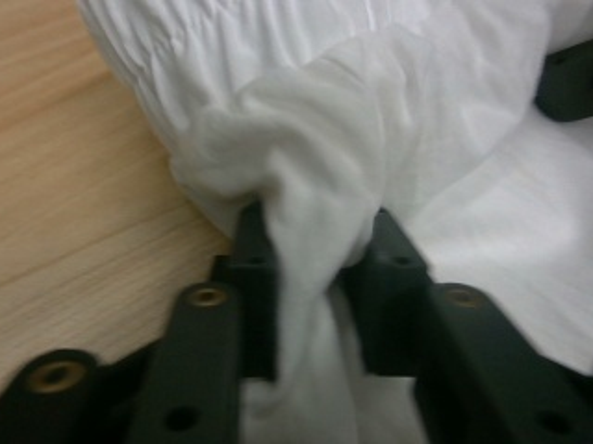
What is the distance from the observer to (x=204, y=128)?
0.093m

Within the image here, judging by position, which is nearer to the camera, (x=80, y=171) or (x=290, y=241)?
(x=290, y=241)

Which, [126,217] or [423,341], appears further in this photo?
[126,217]

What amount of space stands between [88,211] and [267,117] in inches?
2.36

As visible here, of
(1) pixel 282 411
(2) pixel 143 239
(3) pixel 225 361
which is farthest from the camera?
(2) pixel 143 239

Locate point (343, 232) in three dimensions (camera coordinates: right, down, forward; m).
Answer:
(0.010, 0.002, 0.088)

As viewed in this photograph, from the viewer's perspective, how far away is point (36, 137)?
0.391 ft

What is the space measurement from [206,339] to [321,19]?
0.278ft

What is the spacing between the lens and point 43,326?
0.319ft

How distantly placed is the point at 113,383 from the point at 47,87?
112 mm

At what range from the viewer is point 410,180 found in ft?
0.355

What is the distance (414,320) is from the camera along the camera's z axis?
0.078 meters

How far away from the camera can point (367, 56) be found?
102mm

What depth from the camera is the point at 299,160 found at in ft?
0.296

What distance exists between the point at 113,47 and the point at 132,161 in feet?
0.119

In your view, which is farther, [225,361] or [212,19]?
[212,19]

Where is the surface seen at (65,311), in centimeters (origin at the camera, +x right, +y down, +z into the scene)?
(-5.9, 2.3, 10.0)

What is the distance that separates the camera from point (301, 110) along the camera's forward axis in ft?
0.305

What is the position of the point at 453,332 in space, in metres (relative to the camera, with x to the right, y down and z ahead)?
(0.024, 0.017, 0.063)

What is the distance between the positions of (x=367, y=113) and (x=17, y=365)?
10.3cm

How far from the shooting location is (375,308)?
0.256ft

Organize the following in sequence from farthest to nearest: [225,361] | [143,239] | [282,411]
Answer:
1. [143,239]
2. [282,411]
3. [225,361]
